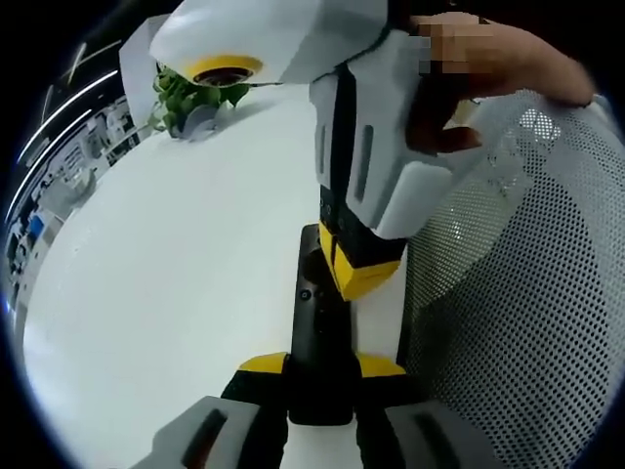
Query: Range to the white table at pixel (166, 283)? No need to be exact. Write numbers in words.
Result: Sixteen centimetres
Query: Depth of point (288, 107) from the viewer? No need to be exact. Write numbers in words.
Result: Fifty-one centimetres
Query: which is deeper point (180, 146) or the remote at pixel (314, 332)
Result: Point (180, 146)
